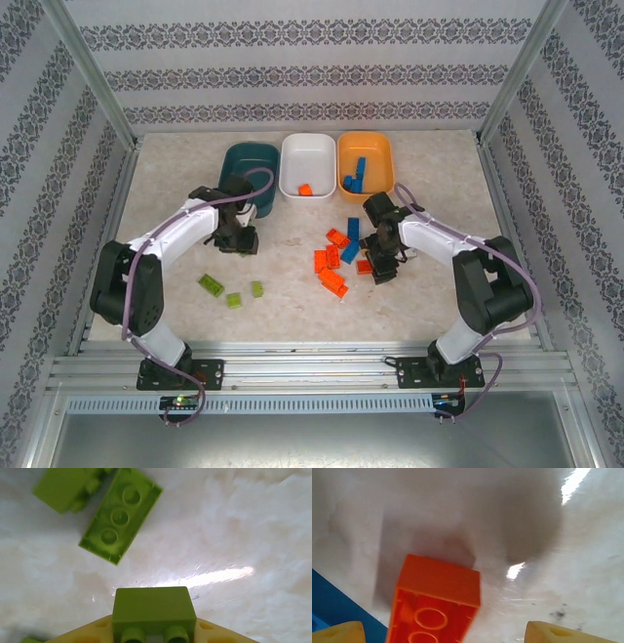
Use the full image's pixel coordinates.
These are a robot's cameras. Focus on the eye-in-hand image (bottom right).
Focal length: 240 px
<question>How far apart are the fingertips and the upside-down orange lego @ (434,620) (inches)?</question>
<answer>0.3 inches</answer>
